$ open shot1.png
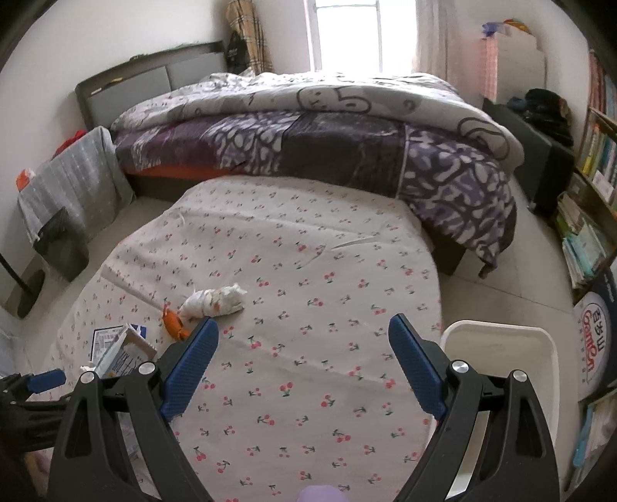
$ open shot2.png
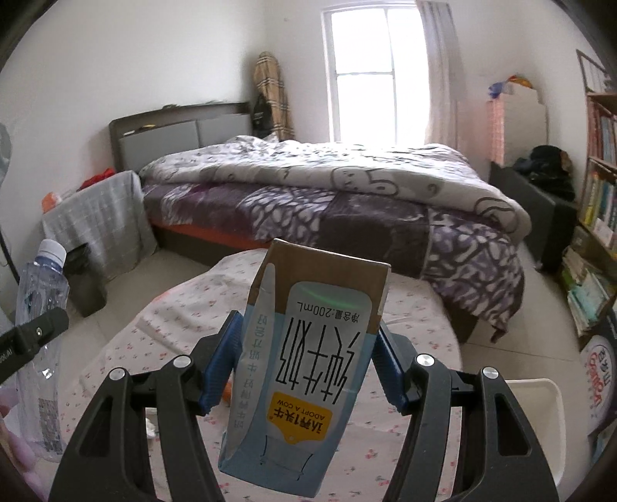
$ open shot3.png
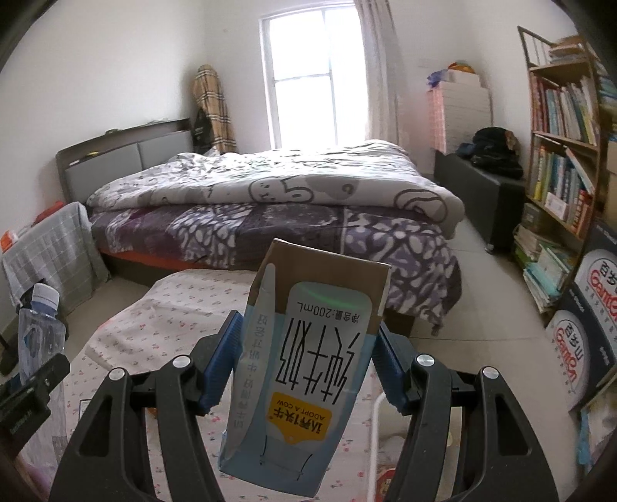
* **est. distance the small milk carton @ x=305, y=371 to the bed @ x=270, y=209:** 62 centimeters.
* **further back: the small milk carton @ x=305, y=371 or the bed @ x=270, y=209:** The bed.
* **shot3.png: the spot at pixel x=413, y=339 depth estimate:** 64 centimeters.
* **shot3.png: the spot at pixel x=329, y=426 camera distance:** 7 centimeters.
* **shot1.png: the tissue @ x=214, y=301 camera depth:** 27 centimeters.
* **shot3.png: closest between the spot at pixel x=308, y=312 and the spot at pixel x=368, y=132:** The spot at pixel x=308, y=312.
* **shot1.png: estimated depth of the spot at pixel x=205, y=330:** 10 centimeters.
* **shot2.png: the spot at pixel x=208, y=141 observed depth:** 178 centimeters.
